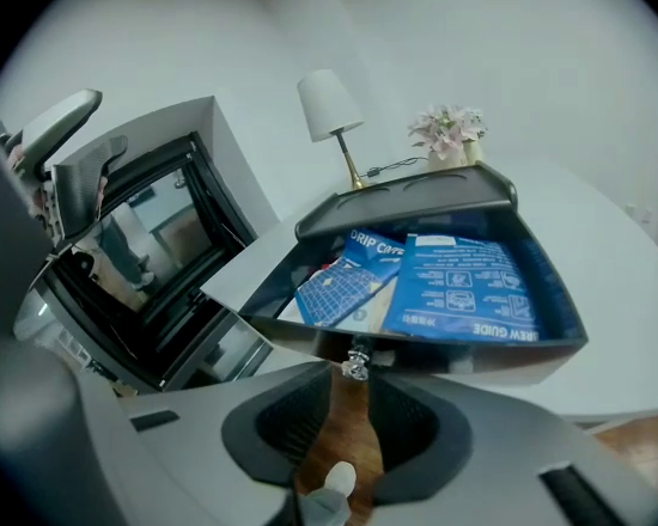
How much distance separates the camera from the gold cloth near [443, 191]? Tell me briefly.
The camera can't see the gold cloth from here.
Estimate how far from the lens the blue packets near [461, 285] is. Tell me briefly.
The camera is separated from the blue packets near [461, 285] by 96 mm.
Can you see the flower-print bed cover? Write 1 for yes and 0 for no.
0
